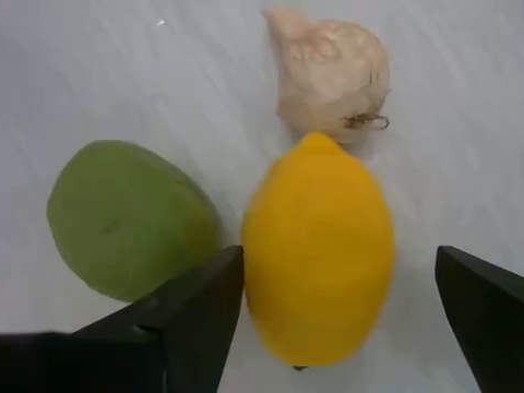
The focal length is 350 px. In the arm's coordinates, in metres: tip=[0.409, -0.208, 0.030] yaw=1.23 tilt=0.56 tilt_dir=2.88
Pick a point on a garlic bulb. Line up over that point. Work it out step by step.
Garlic bulb: pixel (324, 71)
Where the gripper would land: (342, 258)
Gap right in the picture ≈ -0.005 m
Gap up in the picture ≈ 0.057 m
Picture right, in the arm's axes = (cos(yaw), sin(yaw)) = (cos(1.23), sin(1.23)) = (0.334, 0.942)
Picture up, in the arm's axes = (-sin(yaw), cos(yaw)) = (-0.942, 0.334)
Move = gap right × picture right + gap up × picture up = -0.005 × (0.334, 0.942) + 0.057 × (-0.942, 0.334) = (-0.055, 0.014) m
Target = tip + move = (0.409, -0.208) + (-0.055, 0.014) = (0.354, -0.194) m
Length of the move = √((-0.055)² + 0.014²) = 0.057 m
Already lined up (within 0.02 m)? 0.057 ≥ 0.02, so no
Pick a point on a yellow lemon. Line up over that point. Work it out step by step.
Yellow lemon: pixel (319, 257)
Where the gripper would land: (342, 258)
Gap right in the picture ≈ -0.007 m
Gap up in the picture ≈ 0.000 m
Picture right, in the arm's axes = (cos(yaw), sin(yaw)) = (cos(1.23), sin(1.23)) = (0.334, 0.942)
Picture up, in the arm's axes = (-sin(yaw), cos(yaw)) = (-0.942, 0.334)
Move = gap right × picture right + gap up × picture up = -0.007 × (0.334, 0.942) + 0.000 × (-0.942, 0.334) = (-0.002, -0.007) m
Target = tip + move = (0.409, -0.208) + (-0.002, -0.007) = (0.407, -0.215) m
Length of the move = √((-0.002)² + (-0.007)²) = 0.007 m
Already lined up (within 0.02 m)? 0.007 < 0.02, so yes
